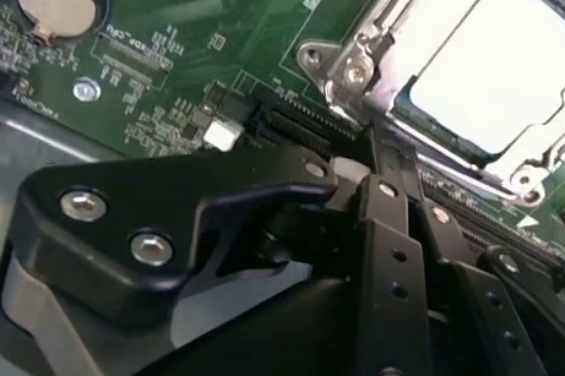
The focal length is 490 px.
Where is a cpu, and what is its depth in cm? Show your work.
Pixel: (503, 69)
Opposite edges: (456, 133), (553, 11)
Apparent size = sqrt((553 - 456)**2 + (133 - 11)**2) = 156 px
True size ~ 4.4 cm
Distance = focal length * true size / apparent size = 490 * 4.4 / 156 = 13.8 cm
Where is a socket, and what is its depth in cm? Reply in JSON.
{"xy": [363, 61], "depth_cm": 14.2}
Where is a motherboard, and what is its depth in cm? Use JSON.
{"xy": [177, 0], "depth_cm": 13.7}
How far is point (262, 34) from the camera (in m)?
0.14
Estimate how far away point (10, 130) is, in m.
0.15
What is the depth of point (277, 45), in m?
0.14
